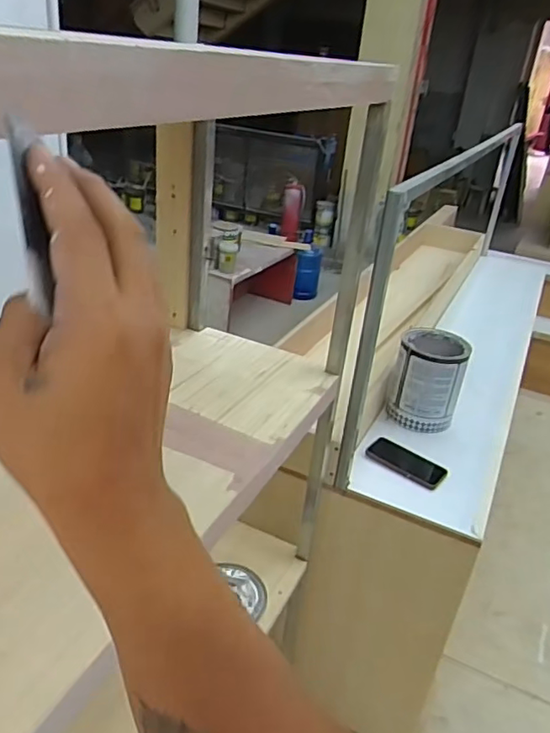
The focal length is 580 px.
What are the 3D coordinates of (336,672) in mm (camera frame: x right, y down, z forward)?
(138, 685, 1300)

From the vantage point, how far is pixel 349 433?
110.7cm

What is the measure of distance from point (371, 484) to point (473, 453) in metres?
0.233

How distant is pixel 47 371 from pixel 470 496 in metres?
1.070

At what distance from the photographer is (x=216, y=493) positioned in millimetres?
681

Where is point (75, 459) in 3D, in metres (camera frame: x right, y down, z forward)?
(-0.077, 0.036, 0.225)

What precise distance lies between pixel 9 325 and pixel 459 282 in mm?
2158

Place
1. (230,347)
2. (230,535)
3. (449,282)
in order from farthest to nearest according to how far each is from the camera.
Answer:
(449,282) > (230,535) > (230,347)

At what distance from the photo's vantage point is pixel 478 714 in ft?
4.771

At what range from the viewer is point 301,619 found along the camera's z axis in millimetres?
1312

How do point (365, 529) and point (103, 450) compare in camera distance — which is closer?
point (103, 450)

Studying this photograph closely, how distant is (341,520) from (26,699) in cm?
83.2

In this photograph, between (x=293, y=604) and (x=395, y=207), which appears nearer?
(x=395, y=207)

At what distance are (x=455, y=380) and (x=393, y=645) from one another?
590 mm

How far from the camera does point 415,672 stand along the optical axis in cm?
124.4

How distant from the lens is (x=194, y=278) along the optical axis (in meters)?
1.006

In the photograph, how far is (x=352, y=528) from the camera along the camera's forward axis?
1.204 m

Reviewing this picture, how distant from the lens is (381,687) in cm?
128.2

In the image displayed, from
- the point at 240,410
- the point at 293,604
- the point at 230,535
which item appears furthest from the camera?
the point at 293,604

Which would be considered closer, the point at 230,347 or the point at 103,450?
the point at 103,450

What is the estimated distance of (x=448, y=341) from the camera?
1358 mm

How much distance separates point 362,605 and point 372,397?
493 millimetres

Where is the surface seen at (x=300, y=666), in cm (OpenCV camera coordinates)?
(5.9, 68.6, 132.8)
